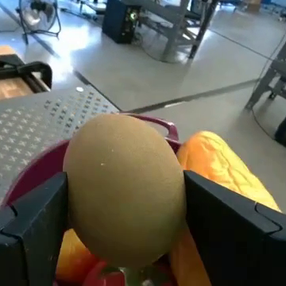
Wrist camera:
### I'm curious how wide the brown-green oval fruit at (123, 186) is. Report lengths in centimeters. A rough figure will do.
The span of the brown-green oval fruit at (123, 186) from edge to edge is 4 centimeters.

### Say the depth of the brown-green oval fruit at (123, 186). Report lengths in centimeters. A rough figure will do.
Along the camera's viewing axis, the brown-green oval fruit at (123, 186) is 9 centimeters out.

